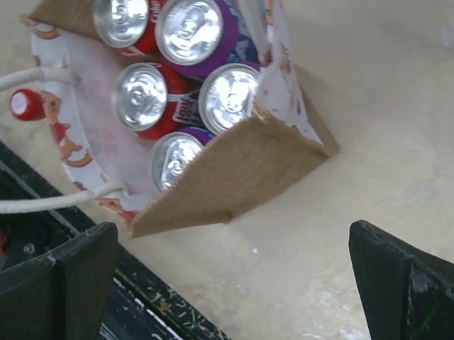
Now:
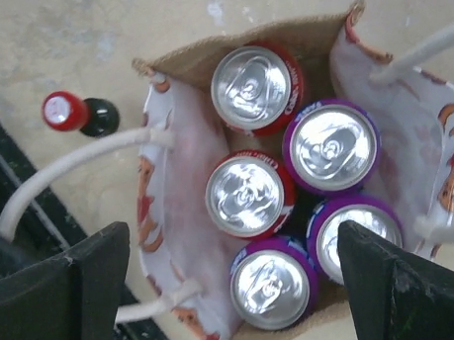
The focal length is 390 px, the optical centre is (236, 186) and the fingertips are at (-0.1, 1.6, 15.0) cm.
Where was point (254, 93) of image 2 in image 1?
[125, 16]
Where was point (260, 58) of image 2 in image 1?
out of view
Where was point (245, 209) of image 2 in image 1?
[142, 106]
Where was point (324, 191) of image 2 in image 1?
[196, 65]
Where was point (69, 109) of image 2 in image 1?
[27, 99]
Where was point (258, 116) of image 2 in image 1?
[134, 32]
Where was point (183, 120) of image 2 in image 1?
[86, 63]
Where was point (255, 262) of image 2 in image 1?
[163, 148]
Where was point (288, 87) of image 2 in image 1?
[146, 0]
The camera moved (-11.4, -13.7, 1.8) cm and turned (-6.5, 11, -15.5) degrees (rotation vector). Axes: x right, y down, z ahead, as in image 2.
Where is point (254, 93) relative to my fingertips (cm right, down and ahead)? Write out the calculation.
Same point in image 1: (125, 16)
Lens distortion: small
Without the rotation = (125, 16) rotated by (6.5, -11, 15.5) degrees = (93, -92)
Parallax in y = -92 − 93 = -185 px
Pixels from centre = -92 − 186 = -278 px
Depth = (focal length × move down − pixels from centre × move ahead) ÷ parallax = (390 × (-13.7) − (-278) × 1.8) ÷ (-185) = (-5343 − (-500.4)) ÷ (-185) = -4842.6 ÷ (-185) = 26.2 cm
Right of the camera = (x − centre x) × depth ÷ focal length = (254 − 236) × 26.2 ÷ 390 = 1.2 cm
Down from the camera = (y − centre y) × depth ÷ focal length = (93 − 186) × 26.2 ÷ 390 = -6.2 cm
Offset = (right, down, depth) − fingertips = (1.2, -6.2, 26.2) − (-0.1, 1.6, 15.0) = (1.3, -7.8, 11.2) cm
Between the fingers? no
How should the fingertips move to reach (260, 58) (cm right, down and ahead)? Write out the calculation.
Same point in image 1: out of view, so can't triangulate
Depth by eye ≈ 25.0 cm
Right of the camera = (x − centre x) × depth ÷ focal length = (260 − 236) × 25.0 ÷ 390 = 1.5 cm
Down from the camera = (y − centre y) × depth ÷ focal length = (58 − 186) × 25.0 ÷ 390 = -8.2 cm
Offset = (right, down, depth) − fingertips = (1.5, -8.2, 25.0) − (-0.1, 1.6, 15.0) = (1.6, -9.8, 10.0) cm
Between the fingers? no
